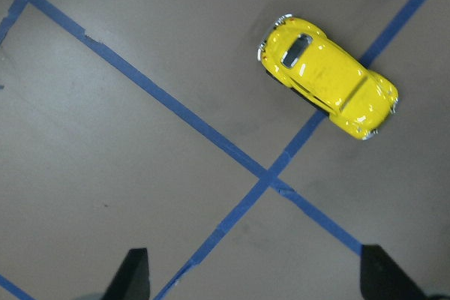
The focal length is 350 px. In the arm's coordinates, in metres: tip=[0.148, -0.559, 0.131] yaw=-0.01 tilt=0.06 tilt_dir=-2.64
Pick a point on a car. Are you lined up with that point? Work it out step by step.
Car: at (297, 55)
Spot straight below the gripper: (249, 173)
Offset right in the image ≈ 0.035 m
Offset up in the image ≈ 0.095 m
Image right, in the arm's axes = (cos(yaw), sin(yaw)) = (cos(-0.01), sin(-0.01)) = (1.000, -0.010)
Image up, in the arm's axes = (-sin(yaw), cos(yaw)) = (0.010, 1.000)
Move = offset right * image right + offset up * image up = 0.035 * (1.000, -0.010) + 0.095 * (0.010, 1.000) = (0.036, 0.095) m
Target = tip + move = (0.148, -0.559) + (0.036, 0.095) = (0.184, -0.464) m
Distance to move = sqrt(0.036^2 + 0.095^2) = 0.102 m
Lined up (within 0.02 m)? 0.102 >= 0.02, so no
